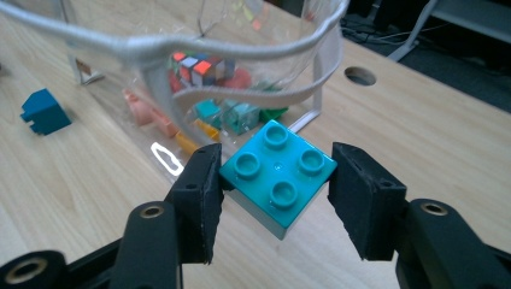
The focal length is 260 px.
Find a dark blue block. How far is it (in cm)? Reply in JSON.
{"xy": [43, 112], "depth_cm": 26.4}
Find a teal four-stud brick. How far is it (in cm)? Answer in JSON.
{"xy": [277, 169], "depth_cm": 9.1}
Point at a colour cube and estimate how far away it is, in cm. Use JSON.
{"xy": [201, 68], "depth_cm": 28.2}
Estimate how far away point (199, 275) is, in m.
0.208
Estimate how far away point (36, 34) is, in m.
0.398
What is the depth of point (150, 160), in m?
0.272
